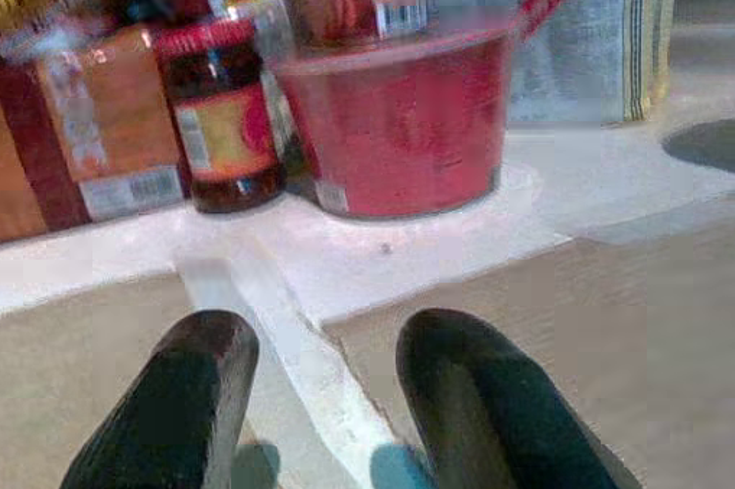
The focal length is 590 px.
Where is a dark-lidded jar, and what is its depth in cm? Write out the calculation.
Pixel: (211, 62)
Opposite edges: (201, 23), (241, 208)
Apparent size = sqrt((241 - 201)**2 + (208 - 23)**2) = 189 px
Actual size ~ 10.5 cm
Depth = focal length * actual size / apparent size = 590 * 10.5 / 189 = 32.8 cm
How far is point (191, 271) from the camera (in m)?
0.291
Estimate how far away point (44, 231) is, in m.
0.391
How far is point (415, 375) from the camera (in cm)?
9.8
